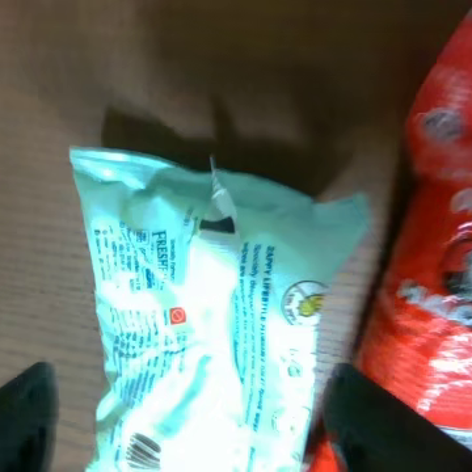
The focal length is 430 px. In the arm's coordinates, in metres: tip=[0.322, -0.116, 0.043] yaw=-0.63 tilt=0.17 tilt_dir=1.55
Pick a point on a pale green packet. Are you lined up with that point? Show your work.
Pale green packet: pixel (220, 251)
Going straight down, the gripper lands at: (194, 325)
Error right in the image ≈ 0.006 m
Error up in the image ≈ 0.026 m
Image right, in the arm's axes = (cos(yaw), sin(yaw)) = (cos(-0.63), sin(-0.63)) = (0.808, -0.589)
Image up, in the arm's axes = (-sin(yaw), cos(yaw)) = (0.589, 0.808)
Move = error right × image right + error up × image up = 0.006 × (0.808, -0.589) + 0.026 × (0.589, 0.808) = (0.020, 0.017) m
Goal = tip + move = (0.322, -0.116) + (0.020, 0.017) = (0.342, -0.099) m
Distance to move = √(0.020² + 0.017²) = 0.026 m
Lined up (within 0.02 m)? 0.026 ≥ 0.02, so no
